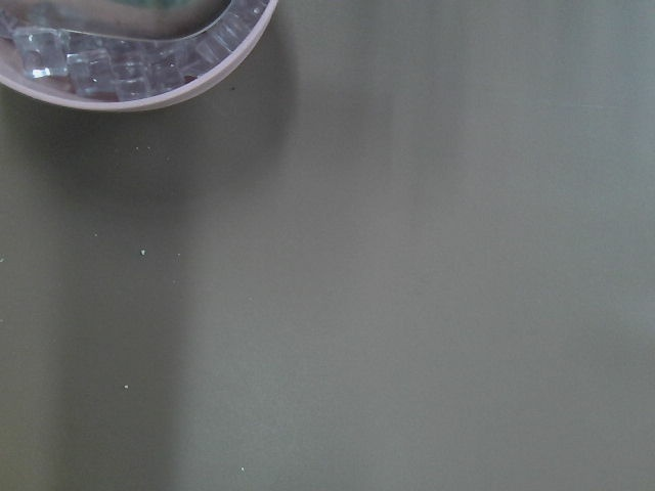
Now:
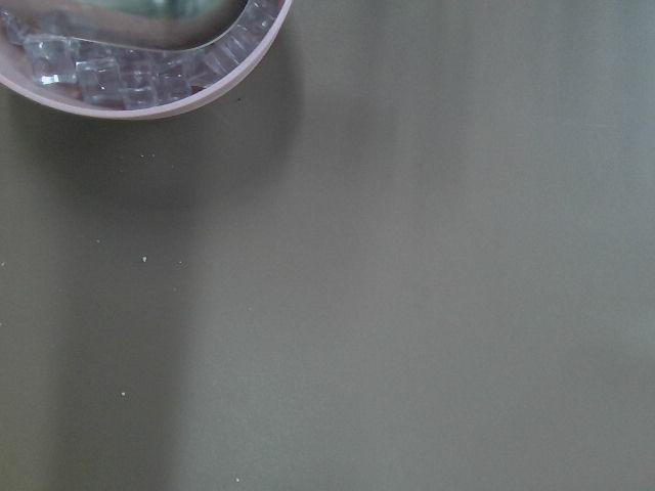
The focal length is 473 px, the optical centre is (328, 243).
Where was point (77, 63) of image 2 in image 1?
[68, 56]
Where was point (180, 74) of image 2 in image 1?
[173, 64]
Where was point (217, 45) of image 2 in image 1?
[209, 33]
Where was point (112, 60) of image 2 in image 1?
[103, 52]
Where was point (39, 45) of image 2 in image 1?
[29, 38]
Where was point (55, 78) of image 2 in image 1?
[47, 71]
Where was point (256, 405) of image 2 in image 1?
[258, 395]
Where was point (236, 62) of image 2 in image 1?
[229, 50]
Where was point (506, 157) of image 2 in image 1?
[503, 140]
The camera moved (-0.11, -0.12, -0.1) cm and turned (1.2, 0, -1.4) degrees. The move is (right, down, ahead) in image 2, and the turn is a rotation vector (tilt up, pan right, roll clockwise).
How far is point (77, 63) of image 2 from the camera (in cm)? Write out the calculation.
In image 1: (68, 56)
Lens distortion: small
With the camera's turn undone = (68, 56) rotated by (-1.2, 0, 1.4) degrees = (75, 61)
Parallax in x = 75 - 77 = -2 px, too small to triangulate
Depth: about 27.5 cm
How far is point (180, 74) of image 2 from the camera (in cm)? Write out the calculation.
In image 1: (173, 64)
Lens distortion: small
With the camera's turn undone = (173, 64) rotated by (-1.2, 0, 1.4) degrees = (178, 72)
Parallax in x = 178 - 180 = -2 px, too small to triangulate
Depth: about 28.3 cm
